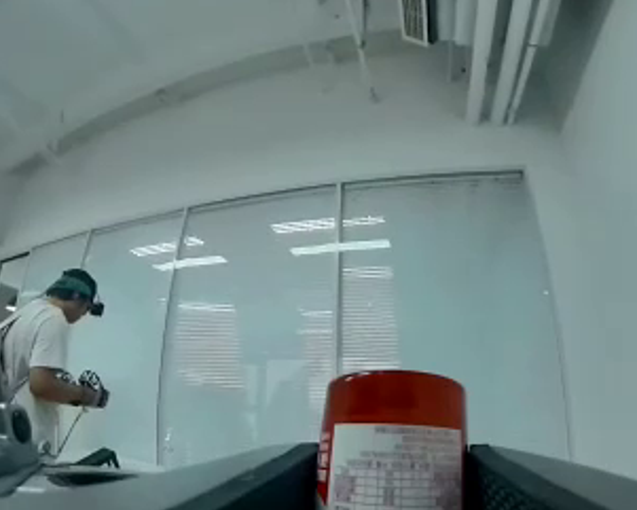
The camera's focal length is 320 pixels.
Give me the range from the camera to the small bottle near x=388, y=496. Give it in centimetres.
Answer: About 6.4 centimetres.
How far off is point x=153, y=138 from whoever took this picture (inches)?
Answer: Maybe 124.1 inches.
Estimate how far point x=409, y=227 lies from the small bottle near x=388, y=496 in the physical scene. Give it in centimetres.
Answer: Best guess: 185.2 centimetres.
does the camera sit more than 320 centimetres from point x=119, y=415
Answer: no
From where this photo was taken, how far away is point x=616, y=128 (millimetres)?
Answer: I'd say 1024 millimetres.
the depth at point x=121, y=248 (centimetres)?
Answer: Estimated at 263.5 centimetres.
